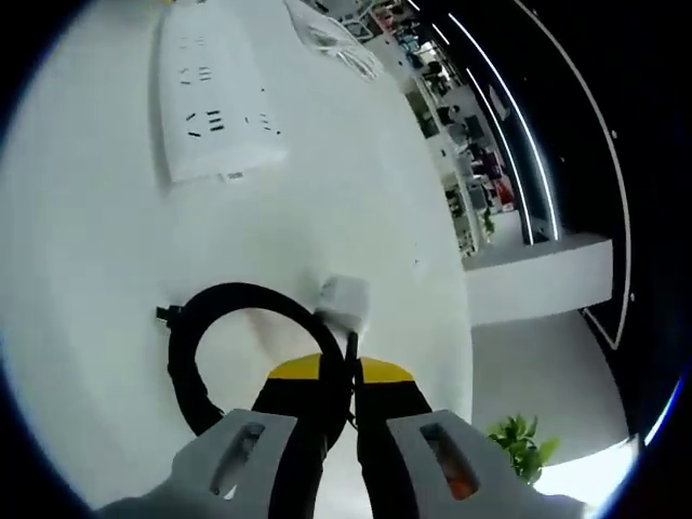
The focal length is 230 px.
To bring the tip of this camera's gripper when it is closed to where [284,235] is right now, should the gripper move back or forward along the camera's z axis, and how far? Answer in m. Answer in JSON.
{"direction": "forward", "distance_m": 0.045}

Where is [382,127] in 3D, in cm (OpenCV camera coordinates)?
(8.0, -27.2, 41.1)

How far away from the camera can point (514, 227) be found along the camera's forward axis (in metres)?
3.85

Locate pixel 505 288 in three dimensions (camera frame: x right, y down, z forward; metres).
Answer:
(1.856, 0.327, 2.142)

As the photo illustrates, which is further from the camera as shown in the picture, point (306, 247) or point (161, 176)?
point (306, 247)

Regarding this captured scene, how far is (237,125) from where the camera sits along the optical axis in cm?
11.3

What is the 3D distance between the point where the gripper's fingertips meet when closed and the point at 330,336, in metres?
0.02

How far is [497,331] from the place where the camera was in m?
2.48

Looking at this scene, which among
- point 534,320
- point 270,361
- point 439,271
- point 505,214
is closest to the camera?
point 270,361

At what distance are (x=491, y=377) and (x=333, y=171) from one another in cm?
270.7

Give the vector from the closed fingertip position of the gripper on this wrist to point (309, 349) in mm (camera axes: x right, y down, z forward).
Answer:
(-38, 16, 43)

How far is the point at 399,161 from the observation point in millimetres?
443

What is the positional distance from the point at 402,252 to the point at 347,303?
22.4cm

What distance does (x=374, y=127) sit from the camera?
1.231 feet

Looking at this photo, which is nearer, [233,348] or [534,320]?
[233,348]

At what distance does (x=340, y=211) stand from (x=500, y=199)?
5.00m

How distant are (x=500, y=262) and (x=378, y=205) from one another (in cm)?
259.3

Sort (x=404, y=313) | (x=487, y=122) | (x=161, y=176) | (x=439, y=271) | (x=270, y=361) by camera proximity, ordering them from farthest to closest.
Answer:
1. (x=487, y=122)
2. (x=439, y=271)
3. (x=404, y=313)
4. (x=270, y=361)
5. (x=161, y=176)

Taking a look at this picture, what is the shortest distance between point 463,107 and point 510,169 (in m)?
1.58

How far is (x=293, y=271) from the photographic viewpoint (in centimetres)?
17.4

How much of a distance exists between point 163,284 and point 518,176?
204.39 inches

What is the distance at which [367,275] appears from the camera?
0.839ft

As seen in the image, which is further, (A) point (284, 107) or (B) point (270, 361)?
(A) point (284, 107)

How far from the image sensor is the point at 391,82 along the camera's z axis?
0.68m

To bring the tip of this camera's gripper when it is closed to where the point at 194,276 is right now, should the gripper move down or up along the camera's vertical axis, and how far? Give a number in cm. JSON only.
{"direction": "up", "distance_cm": 4.6}

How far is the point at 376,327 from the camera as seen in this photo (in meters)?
0.25

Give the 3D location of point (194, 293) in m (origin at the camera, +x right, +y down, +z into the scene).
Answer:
(-0.086, 0.020, 0.112)
